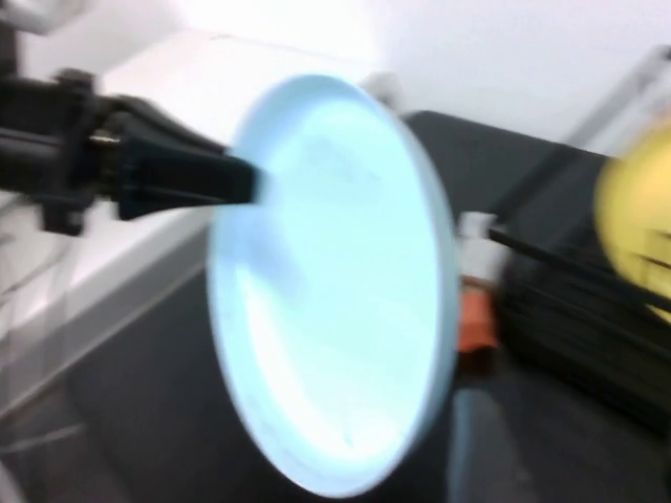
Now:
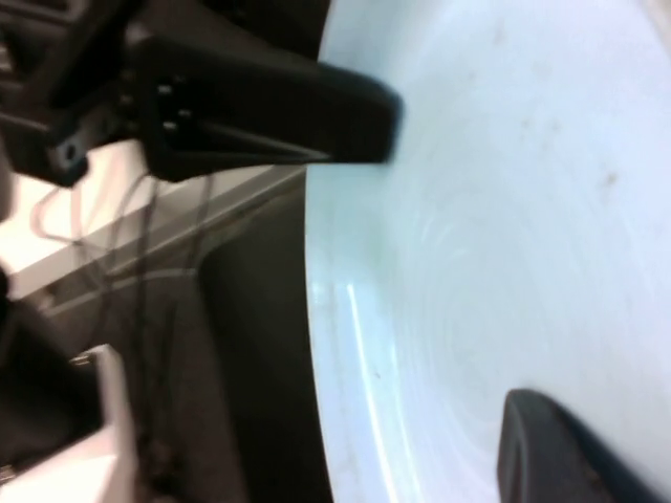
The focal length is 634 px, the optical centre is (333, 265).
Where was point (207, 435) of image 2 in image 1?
out of view
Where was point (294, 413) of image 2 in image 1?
[183, 472]
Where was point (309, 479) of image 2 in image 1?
out of view
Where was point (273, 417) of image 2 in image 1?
[164, 481]
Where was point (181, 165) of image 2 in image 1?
moved
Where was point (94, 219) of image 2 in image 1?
out of view
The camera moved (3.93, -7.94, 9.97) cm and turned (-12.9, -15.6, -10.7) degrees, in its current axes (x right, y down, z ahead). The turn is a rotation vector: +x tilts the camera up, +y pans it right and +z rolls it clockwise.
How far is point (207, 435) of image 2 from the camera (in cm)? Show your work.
Match in image 1: out of view, so can't triangulate
Depth ≈ 51.6 cm
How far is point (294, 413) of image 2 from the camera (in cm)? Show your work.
Match in image 1: (183, 472)
Lens distortion: small
Without the rotation = (183, 472) rotated by (12.9, 15.6, 10.7) degrees = (340, 305)
Shift in y = 305 - 413 = -108 px
Pixels from centre = 305 - 265 = 40 px
Depth = (focal length × move down - pixels from centre × move ahead) / shift = (634 × (-7.94) - 40 × 9.97) / (-108) = (-5033.96 - 398.8) / (-108) = -5432.76 / (-108) = 50.3 cm
